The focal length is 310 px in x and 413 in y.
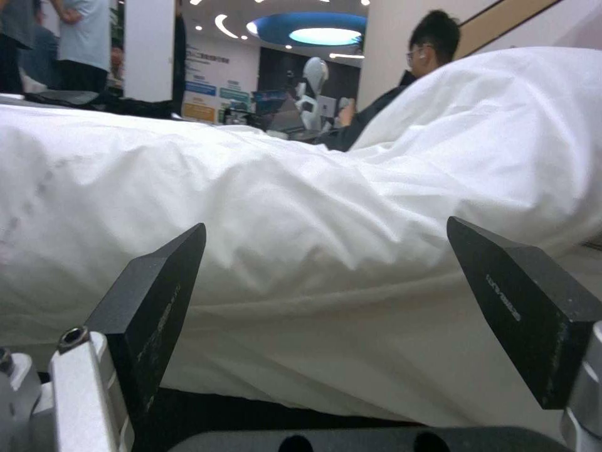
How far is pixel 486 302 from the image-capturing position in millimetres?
105

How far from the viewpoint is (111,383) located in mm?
71

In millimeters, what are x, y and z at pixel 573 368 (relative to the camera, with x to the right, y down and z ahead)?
(69, 27, 77)

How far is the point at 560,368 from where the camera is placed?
78 millimetres

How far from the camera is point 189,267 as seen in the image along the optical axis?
113mm

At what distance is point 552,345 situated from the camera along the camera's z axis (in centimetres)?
7.9

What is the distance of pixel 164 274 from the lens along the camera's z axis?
0.094 metres

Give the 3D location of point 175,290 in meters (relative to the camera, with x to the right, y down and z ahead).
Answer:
(-0.043, 0.016, 0.102)

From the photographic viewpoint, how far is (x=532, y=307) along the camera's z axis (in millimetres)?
85

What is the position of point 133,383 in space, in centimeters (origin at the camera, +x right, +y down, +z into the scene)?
(-4.4, 3.1, 7.9)

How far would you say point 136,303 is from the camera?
81mm

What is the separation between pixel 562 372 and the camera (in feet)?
0.256

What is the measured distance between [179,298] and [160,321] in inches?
0.52
